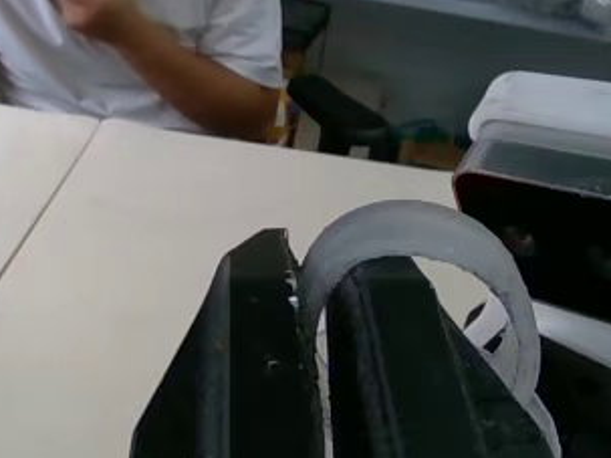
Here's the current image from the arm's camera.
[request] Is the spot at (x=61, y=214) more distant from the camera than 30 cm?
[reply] Yes.
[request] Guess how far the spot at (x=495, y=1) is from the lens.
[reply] 155.7 cm, roughly.
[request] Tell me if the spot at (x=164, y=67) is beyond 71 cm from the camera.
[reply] Yes.
